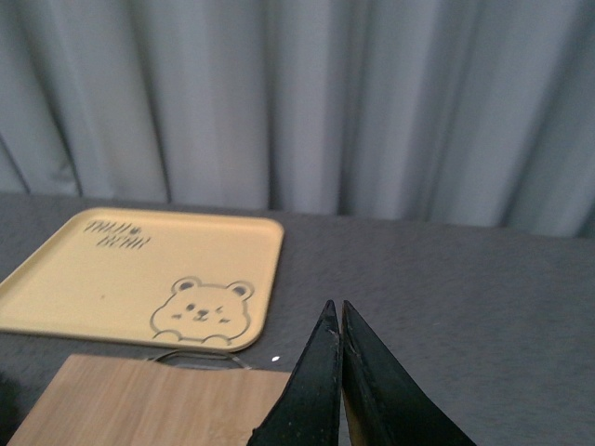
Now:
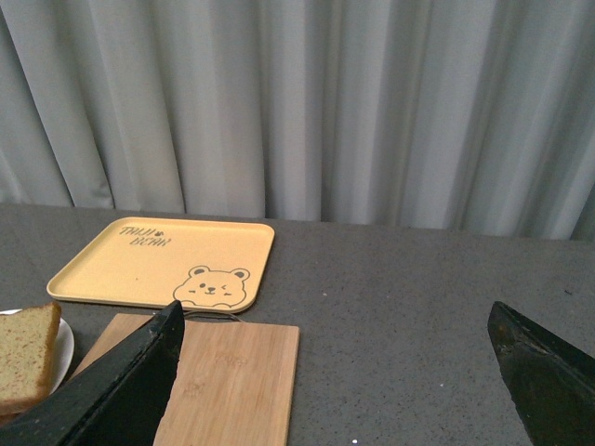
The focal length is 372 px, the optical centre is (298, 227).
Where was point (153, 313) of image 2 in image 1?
[122, 353]
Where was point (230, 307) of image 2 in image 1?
[228, 341]
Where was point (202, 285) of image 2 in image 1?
[190, 307]
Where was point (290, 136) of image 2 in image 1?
[304, 106]
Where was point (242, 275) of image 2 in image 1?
[243, 292]
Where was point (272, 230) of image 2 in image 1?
[281, 228]
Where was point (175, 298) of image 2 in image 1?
[152, 329]
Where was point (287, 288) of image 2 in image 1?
[304, 311]
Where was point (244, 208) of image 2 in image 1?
[243, 197]
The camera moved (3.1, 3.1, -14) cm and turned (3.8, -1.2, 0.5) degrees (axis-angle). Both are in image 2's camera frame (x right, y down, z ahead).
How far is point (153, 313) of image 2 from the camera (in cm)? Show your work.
Match in image 1: (122, 353)
Lens distortion: small
Without the rotation = (122, 353) rotated by (-3.8, 1.2, -0.5) degrees = (128, 381)
Parallax in y = 381 − 313 = 68 px
Pixels from centre = 381 − 227 = 154 px
Depth = (focal length × move down − pixels from centre × move ahead) ÷ parallax = (372 × 3.1 − 154 × (-14)) ÷ 68 = (1153.2 − (-2156)) ÷ 68 = 3309.2 ÷ 68 = 48.7 cm
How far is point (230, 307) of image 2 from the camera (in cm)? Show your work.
Match in image 1: (228, 341)
Lens distortion: small
Without the rotation = (228, 341) rotated by (-3.8, 1.2, -0.5) degrees = (236, 369)
Parallax in y = 369 − 307 = 62 px
Pixels from centre = 369 − 227 = 142 px
Depth = (focal length × move down − pixels from centre × move ahead) ÷ parallax = (372 × 3.1 − 142 × (-14)) ÷ 62 = (1153.2 − (-1988)) ÷ 62 = 3141.2 ÷ 62 = 50.7 cm
